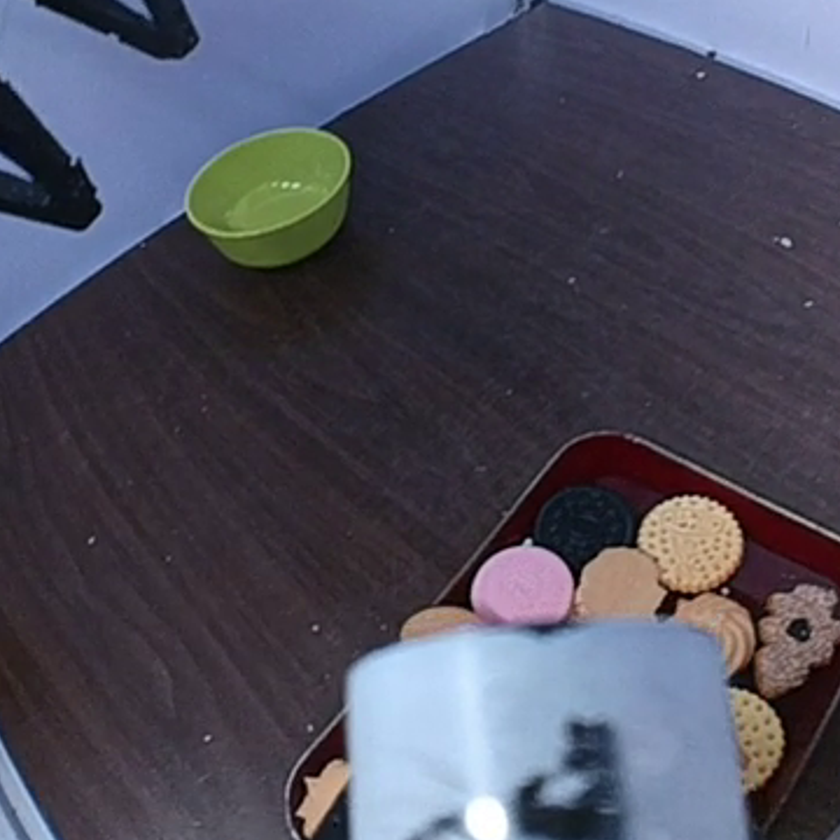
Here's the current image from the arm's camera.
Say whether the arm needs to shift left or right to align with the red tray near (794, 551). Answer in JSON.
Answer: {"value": "right"}
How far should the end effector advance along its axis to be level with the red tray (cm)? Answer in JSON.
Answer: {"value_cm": 21}
